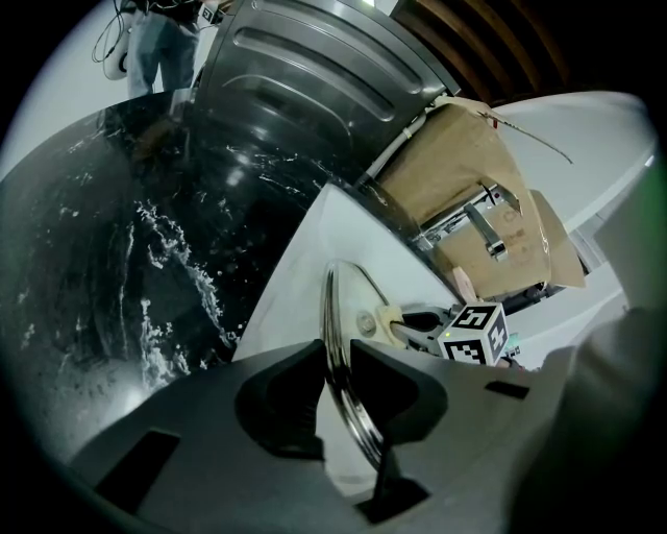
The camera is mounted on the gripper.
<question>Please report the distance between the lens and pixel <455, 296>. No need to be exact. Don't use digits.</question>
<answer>Thirty-two centimetres</answer>
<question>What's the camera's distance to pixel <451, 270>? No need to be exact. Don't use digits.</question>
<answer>Thirty-five centimetres</answer>
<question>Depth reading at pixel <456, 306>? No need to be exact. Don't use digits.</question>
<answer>Twenty-two centimetres</answer>
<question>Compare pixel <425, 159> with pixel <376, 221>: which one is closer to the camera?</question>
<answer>Pixel <376, 221></answer>
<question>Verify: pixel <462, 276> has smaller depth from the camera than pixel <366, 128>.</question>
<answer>No</answer>
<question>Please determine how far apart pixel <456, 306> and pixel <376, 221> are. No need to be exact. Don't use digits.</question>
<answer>Nineteen centimetres</answer>
